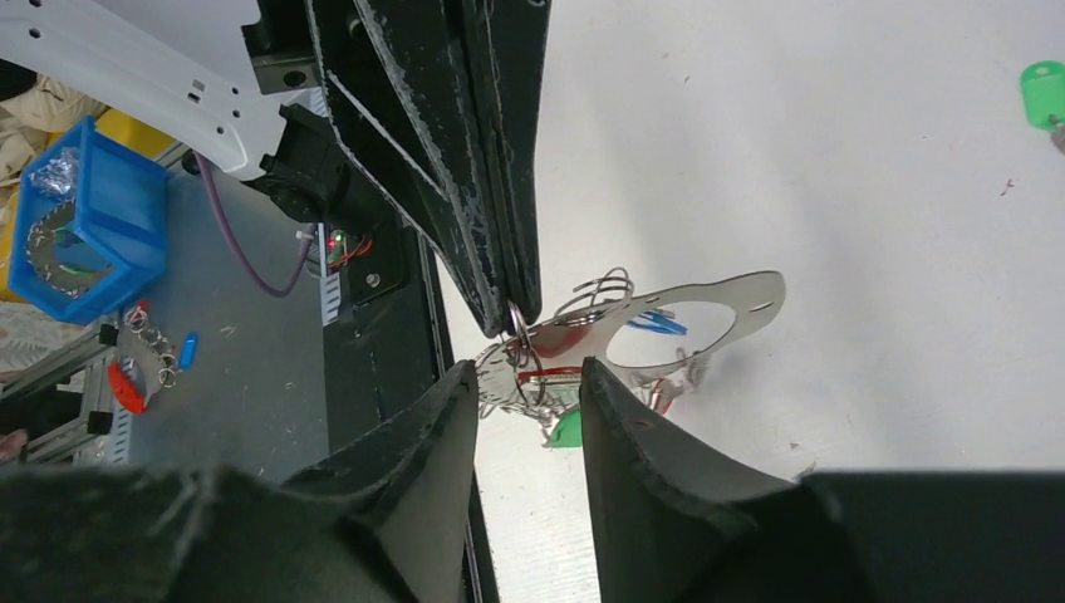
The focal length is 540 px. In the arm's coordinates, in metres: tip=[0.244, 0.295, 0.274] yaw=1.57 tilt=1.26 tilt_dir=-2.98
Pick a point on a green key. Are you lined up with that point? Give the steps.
Green key: at (1040, 93)
Where the gripper would land if lowered vertically: (704, 447)
Offset right in the image ≈ 0.226 m
Offset up in the image ≈ 0.204 m
Image right, in the arm's axes = (cos(yaw), sin(yaw)) = (cos(1.57), sin(1.57)) = (0.001, 1.000)
Image up, in the arm's axes = (-sin(yaw), cos(yaw)) = (-1.000, 0.001)
Move = offset right · image right + offset up · image up = 0.226 · (0.001, 1.000) + 0.204 · (-1.000, 0.001) = (-0.204, 0.226) m
New position = tip + move = (0.244, 0.295) + (-0.204, 0.226) = (0.040, 0.521) m
Distance to move = √((-0.204)² + 0.226²) = 0.304 m
Lined up (within 0.02 m)? 0.304 ≥ 0.02, so no
